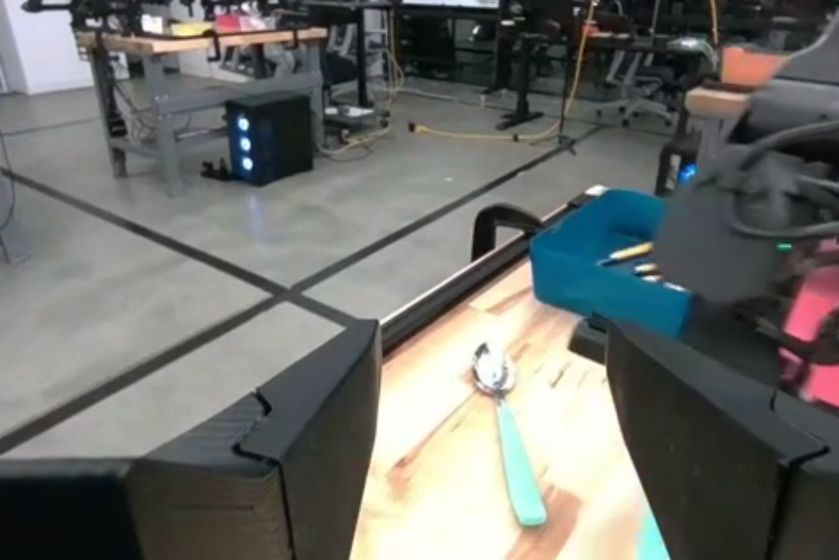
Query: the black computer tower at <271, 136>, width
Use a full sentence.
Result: Measured across, the black computer tower at <271, 136> comes to 18.9 inches.
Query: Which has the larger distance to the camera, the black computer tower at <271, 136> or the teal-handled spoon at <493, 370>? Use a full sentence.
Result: Checking the black computer tower at <271, 136> against the teal-handled spoon at <493, 370>, the farther from the camera turns out to be the black computer tower.
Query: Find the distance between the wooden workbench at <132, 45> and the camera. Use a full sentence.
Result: The wooden workbench at <132, 45> is at a depth of 117.7 inches.
